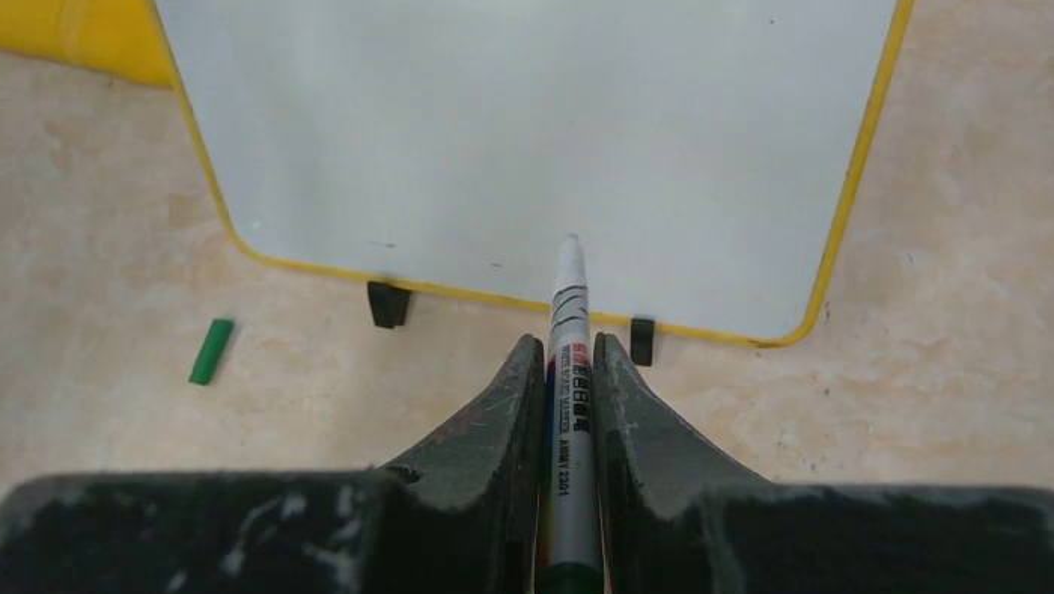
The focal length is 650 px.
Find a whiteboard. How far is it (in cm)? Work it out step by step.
Location: (494, 73)
Edges: (194, 117), (865, 117)
Size in pixels = 865 − 194 = 671 px
Real size ≈ 33.9 cm
Distance from the camera = focal length × real size / size in pixels = 650 × 33.9 / 671 = 32.8 cm
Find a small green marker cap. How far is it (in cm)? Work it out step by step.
Location: (220, 329)
Edges: (198, 383), (224, 320)
Size in pixels = √((224 − 198)² + (383 − 320)²) = 68 px
Real size ≈ 4.2 cm
Distance from the camera = focal length × real size / size in pixels = 650 × 4.2 / 68 = 40.1 cm
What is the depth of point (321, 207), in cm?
37.0
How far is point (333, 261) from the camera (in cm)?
39.1
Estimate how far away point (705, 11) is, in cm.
26.3
